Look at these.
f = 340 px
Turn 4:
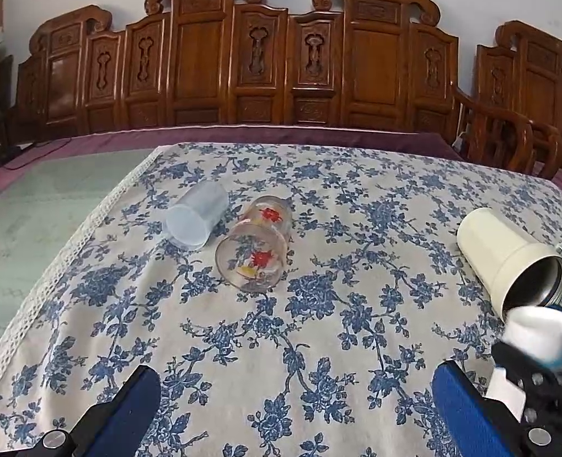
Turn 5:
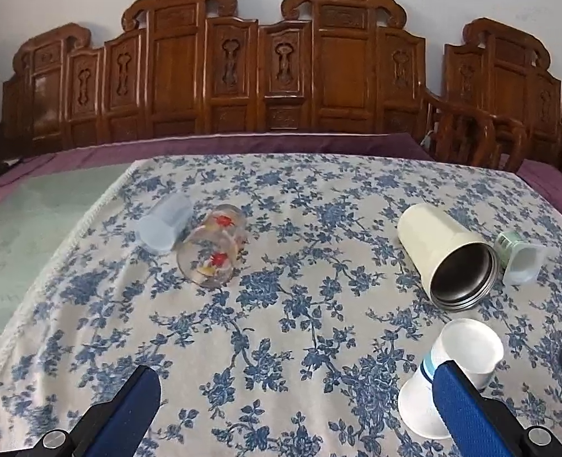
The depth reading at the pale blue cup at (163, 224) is 16.8in.
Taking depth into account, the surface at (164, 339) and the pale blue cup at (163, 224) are 6.6in apart.
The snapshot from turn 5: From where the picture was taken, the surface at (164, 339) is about 12.4in away.
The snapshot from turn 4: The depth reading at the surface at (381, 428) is 8.1in.
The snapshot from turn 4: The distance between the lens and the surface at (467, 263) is 14.8in.
